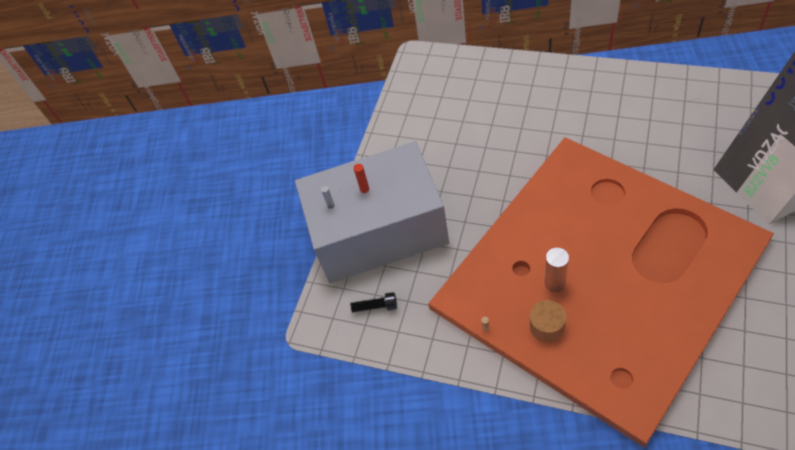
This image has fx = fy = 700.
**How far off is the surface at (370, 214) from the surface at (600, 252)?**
161 millimeters.

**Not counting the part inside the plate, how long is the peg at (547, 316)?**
15 millimeters.

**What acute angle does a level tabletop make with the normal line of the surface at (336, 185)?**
90 deg.

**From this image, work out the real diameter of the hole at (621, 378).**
14 millimeters.

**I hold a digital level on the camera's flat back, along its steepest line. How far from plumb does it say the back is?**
55 deg.

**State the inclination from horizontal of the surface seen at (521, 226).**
0 deg.

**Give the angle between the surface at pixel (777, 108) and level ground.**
70 deg.

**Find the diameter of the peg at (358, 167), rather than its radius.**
7 millimeters.

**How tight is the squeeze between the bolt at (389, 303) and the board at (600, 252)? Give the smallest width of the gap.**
22 millimeters.

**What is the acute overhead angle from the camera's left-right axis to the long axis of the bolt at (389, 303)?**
6 deg.

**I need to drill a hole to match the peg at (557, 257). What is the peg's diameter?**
14 millimeters.

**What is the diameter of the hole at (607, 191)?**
24 millimeters.

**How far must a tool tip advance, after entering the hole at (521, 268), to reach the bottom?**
7 millimeters.

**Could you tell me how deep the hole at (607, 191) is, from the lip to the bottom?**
4 millimeters.

